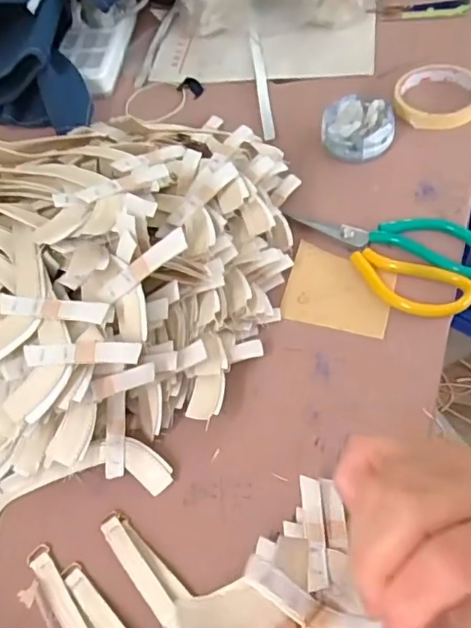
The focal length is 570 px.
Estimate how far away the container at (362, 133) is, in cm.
57.7
